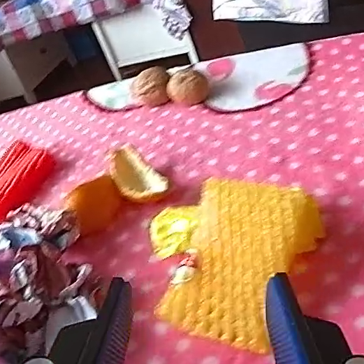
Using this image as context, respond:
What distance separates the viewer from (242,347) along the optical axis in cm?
17.9

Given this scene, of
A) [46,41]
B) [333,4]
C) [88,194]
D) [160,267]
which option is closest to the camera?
[160,267]

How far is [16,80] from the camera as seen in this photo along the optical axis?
195.3 cm

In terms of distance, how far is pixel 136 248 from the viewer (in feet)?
0.871

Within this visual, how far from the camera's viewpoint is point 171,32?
149.3 cm

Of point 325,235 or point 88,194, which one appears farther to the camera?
point 88,194

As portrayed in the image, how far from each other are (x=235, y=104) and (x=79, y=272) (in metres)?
0.197

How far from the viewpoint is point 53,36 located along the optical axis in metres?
2.142

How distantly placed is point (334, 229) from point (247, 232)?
0.054 meters

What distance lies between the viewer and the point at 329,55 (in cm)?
35.4

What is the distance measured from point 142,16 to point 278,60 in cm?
131.8

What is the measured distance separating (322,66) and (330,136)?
9.7 cm

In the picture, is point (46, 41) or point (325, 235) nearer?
point (325, 235)

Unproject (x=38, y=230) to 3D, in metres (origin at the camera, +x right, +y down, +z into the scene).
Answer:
(-0.094, 0.032, 0.271)

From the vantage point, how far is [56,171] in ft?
1.229

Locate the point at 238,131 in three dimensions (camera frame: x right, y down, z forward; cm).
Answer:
(4.3, -3.8, 32.6)

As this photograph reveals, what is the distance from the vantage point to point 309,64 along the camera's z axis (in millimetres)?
358

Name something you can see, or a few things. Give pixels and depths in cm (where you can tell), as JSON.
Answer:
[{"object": "yellow wrapper", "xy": [171, 229], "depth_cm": 23.9}, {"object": "yellow foam net sleeve", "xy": [237, 267]}]
